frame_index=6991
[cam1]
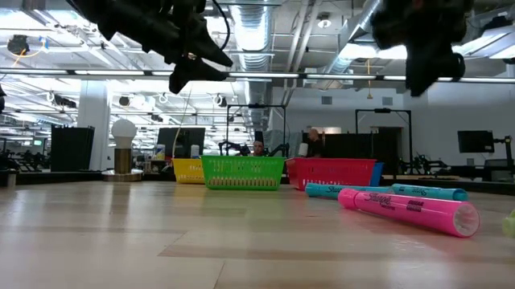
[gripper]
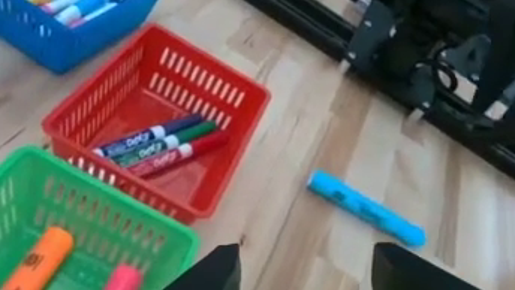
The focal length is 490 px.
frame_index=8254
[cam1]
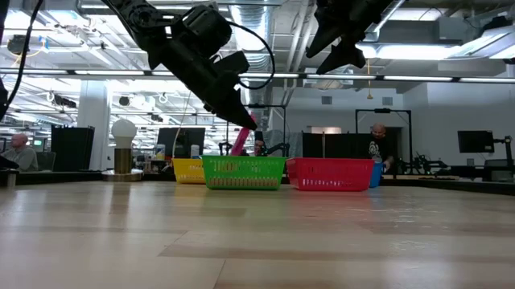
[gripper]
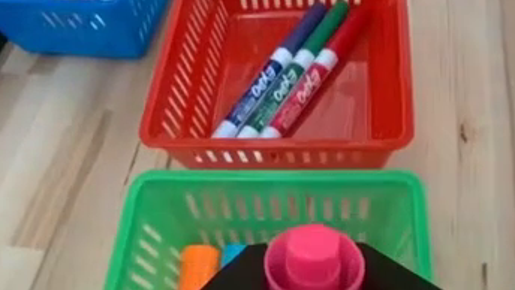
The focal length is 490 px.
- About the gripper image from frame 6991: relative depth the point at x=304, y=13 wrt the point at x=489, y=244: 0.12 m
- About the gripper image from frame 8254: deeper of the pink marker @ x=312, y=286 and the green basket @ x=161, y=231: The green basket
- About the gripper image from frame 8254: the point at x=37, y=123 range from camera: 0.30 m
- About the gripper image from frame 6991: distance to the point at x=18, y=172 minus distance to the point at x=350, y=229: -0.15 m
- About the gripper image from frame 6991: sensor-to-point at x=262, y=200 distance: 0.40 m
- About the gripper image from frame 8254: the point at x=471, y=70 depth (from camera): 0.27 m
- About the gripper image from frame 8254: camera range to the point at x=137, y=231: 0.19 m
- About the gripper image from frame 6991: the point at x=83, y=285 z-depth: 0.28 m
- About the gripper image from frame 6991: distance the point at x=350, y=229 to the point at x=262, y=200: 0.09 m
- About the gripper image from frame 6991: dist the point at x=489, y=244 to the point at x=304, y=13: 0.35 m
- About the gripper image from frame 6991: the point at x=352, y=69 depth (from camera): 0.61 m
